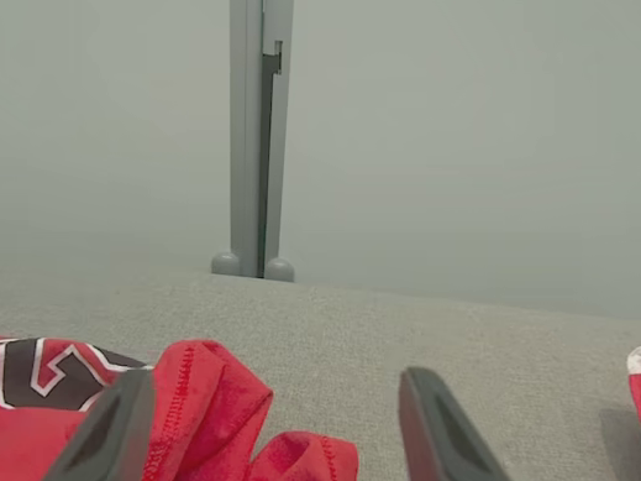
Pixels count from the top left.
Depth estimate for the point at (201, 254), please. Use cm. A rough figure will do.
It's 83 cm away.
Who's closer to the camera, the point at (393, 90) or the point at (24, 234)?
The point at (393, 90) is in front.
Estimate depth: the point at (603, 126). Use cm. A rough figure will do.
Estimated at 72 cm.
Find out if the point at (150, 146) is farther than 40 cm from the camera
yes
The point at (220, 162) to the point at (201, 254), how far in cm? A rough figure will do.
Approximately 13 cm.
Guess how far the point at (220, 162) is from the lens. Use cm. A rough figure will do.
Roughly 78 cm.
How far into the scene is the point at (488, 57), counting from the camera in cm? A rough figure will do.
71 cm from the camera.
